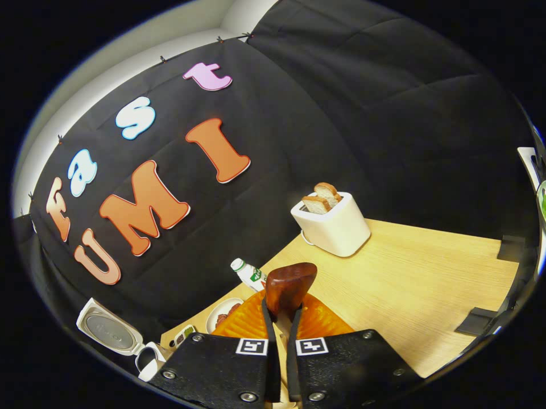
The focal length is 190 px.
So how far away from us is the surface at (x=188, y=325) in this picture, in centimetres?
Approximately 56.9 centimetres.
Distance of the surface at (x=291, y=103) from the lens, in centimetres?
About 74.8 centimetres.
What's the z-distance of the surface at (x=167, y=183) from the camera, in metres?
Close to 0.648 metres.
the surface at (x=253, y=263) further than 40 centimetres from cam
Yes.
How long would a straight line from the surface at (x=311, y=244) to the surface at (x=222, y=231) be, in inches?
Roughly 14.8 inches.
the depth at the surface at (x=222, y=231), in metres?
That's 0.740 metres.
